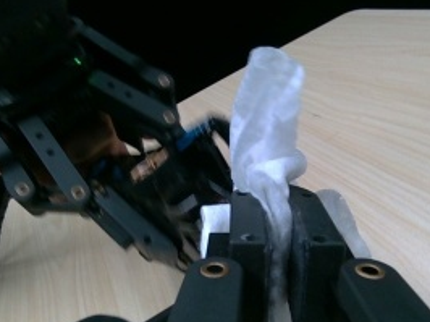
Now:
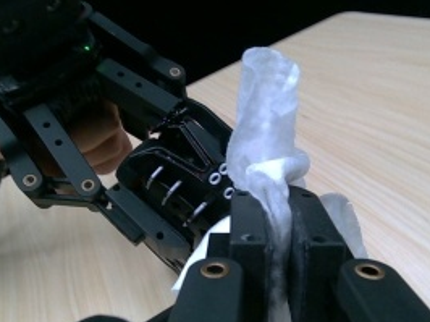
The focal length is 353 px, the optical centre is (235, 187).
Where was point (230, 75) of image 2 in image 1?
[239, 79]
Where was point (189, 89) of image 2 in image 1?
[198, 96]
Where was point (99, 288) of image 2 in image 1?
[109, 298]
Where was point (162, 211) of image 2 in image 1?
moved
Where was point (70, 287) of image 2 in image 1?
[80, 297]
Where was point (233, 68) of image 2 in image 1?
[242, 72]
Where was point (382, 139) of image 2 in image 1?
[397, 133]
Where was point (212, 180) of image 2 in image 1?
moved
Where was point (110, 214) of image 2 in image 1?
moved
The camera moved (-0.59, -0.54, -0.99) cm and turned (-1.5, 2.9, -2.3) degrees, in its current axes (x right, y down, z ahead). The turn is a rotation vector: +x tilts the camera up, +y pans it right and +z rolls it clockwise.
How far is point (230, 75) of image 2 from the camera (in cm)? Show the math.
Same point in image 1: (239, 79)
Lens distortion: small
With the camera's turn undone = (239, 79) rotated by (1.5, -2.9, 2.3) degrees = (226, 69)
Disparity in y = 69 − 75 = -6 px, too small to triangulate
Estimated depth ≈ 51.4 cm
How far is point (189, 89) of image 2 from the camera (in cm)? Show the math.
Same point in image 1: (198, 96)
Lens distortion: small
With the camera's turn undone = (198, 96) rotated by (1.5, -2.9, 2.3) degrees = (183, 84)
Disparity in x = 183 − 189 = -6 px, too small to triangulate
Estimated depth ≈ 51.6 cm
